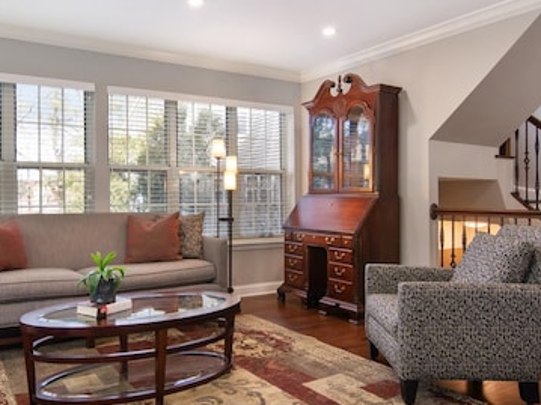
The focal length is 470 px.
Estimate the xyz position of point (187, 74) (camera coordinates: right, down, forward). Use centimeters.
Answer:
(-89, -136, 489)

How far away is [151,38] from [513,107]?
3375 mm

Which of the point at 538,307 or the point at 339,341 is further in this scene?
the point at 339,341

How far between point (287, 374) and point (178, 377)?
66 cm

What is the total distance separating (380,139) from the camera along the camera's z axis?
4.50 m

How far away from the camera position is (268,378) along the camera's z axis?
111 inches

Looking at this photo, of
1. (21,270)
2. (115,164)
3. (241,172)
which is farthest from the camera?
(241,172)

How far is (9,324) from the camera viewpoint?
3.03 metres

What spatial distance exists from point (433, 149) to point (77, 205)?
3344 mm

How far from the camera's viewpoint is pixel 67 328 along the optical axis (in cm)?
223

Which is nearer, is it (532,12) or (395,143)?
(532,12)

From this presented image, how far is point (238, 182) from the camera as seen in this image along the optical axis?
17.5 feet

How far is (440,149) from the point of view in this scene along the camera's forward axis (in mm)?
4564

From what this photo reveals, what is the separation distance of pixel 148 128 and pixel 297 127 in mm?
1888

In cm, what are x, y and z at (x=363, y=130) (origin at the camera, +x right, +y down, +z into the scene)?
(86, -69, 460)

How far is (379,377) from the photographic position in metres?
2.93

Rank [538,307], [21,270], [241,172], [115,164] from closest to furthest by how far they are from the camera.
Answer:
[538,307] → [21,270] → [115,164] → [241,172]

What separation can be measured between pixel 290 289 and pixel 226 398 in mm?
2444

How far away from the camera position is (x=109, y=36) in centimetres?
418

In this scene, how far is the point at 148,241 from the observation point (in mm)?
4073

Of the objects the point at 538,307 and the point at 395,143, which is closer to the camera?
the point at 538,307

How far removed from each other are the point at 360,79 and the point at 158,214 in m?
2.33

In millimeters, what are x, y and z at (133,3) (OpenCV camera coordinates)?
(-1059, -1529, 3476)
